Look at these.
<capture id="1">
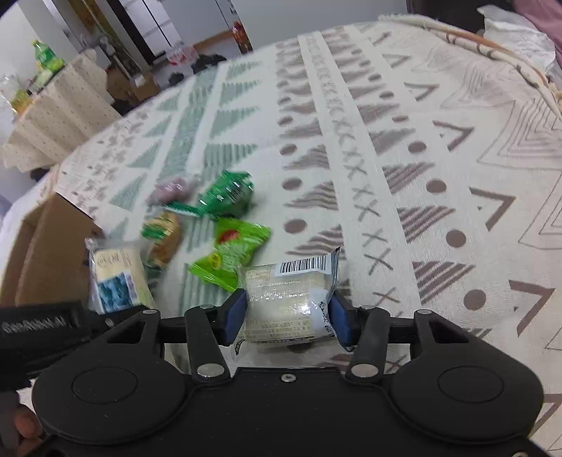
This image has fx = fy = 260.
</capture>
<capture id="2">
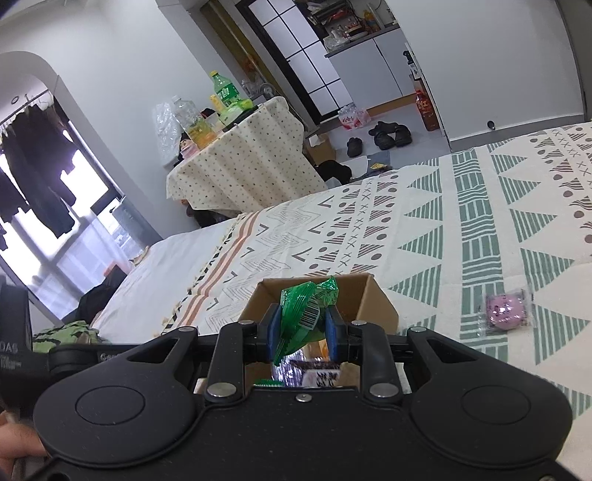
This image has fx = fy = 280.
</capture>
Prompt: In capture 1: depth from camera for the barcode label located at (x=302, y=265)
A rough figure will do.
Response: Roughly 14 centimetres.

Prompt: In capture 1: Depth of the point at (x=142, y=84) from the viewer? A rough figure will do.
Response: Somewhere near 159 centimetres.

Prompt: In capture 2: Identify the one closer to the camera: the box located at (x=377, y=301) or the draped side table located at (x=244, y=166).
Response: Should be the box.

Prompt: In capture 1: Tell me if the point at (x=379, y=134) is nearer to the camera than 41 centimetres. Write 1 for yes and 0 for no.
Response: 1

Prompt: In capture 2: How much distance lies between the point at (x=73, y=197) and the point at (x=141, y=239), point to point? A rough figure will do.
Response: I get 80 centimetres.

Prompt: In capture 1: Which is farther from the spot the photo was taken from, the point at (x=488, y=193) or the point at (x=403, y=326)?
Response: I think the point at (x=488, y=193).

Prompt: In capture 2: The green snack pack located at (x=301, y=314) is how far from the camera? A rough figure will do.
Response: Roughly 12 centimetres.

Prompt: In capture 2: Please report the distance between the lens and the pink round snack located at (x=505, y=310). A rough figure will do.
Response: Maybe 21 centimetres.

